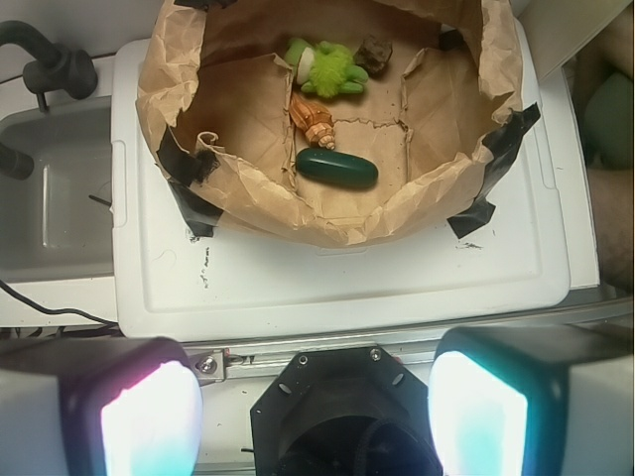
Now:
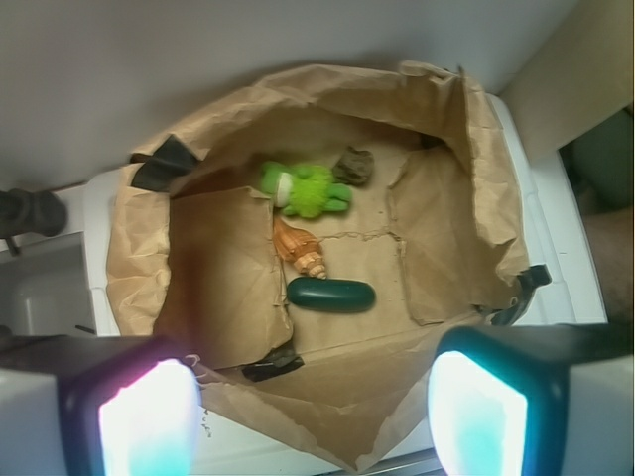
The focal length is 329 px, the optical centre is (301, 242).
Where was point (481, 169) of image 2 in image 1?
[489, 33]
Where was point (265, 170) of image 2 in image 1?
[290, 44]
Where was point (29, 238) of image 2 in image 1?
[59, 98]
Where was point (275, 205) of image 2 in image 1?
[295, 80]
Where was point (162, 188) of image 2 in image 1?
[201, 6]
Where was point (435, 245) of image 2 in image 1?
[440, 139]
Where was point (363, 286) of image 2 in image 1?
[368, 162]
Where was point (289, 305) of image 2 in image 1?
[296, 174]
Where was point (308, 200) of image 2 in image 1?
[326, 76]
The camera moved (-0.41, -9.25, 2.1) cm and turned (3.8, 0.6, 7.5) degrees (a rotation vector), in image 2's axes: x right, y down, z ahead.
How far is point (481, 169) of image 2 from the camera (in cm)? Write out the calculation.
In image 1: (489, 33)
Lens distortion: too large to triangulate
Depth ≈ 18.7 cm
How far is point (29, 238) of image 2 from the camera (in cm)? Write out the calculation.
In image 1: (59, 98)
Lens distortion: too large to triangulate
Depth ≈ 31.2 cm
